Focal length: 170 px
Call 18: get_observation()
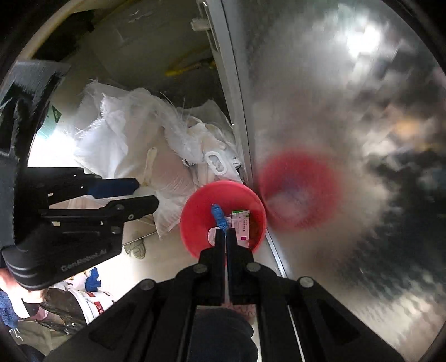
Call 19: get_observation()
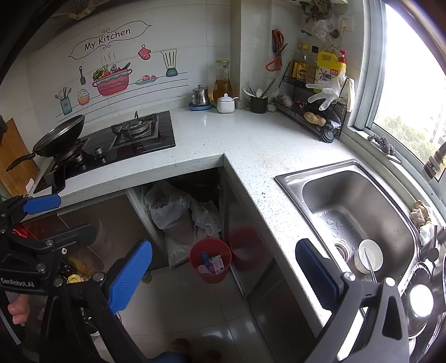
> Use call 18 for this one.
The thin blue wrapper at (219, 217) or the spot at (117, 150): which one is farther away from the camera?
thin blue wrapper at (219, 217)
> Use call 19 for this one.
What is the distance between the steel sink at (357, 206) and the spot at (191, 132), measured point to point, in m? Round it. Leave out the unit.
0.69
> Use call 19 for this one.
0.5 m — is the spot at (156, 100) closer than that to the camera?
No.
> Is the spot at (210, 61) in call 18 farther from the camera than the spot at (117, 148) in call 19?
No.
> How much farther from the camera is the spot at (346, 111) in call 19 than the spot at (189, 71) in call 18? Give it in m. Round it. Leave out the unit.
0.23
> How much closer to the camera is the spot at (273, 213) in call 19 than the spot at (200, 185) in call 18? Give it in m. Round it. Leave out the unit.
0.20
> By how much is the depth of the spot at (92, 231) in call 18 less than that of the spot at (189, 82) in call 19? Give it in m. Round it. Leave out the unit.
0.71
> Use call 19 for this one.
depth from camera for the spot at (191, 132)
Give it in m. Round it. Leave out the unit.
0.61
